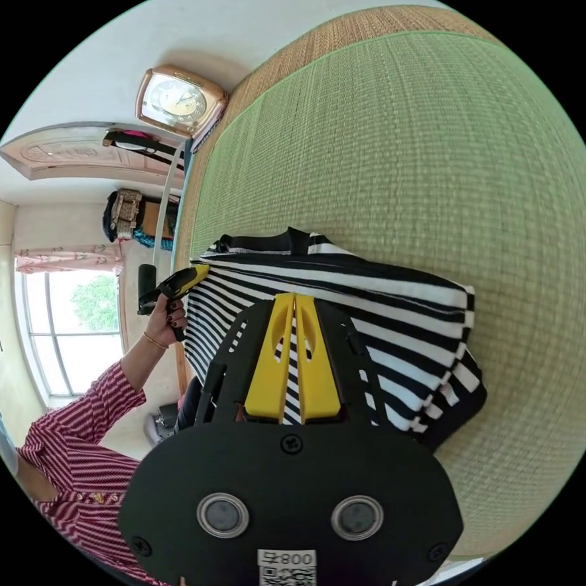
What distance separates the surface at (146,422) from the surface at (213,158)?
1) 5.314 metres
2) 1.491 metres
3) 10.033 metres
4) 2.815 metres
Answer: 1) 5.314 metres
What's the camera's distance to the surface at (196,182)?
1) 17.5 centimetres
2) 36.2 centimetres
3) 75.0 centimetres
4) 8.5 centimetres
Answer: 3) 75.0 centimetres
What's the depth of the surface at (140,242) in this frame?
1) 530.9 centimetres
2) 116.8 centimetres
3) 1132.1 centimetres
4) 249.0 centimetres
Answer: 4) 249.0 centimetres
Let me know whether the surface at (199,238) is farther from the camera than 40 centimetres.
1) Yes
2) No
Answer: 1) Yes
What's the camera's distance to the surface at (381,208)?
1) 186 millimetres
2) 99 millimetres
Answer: 1) 186 millimetres
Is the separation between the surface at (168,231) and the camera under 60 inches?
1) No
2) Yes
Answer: 1) No
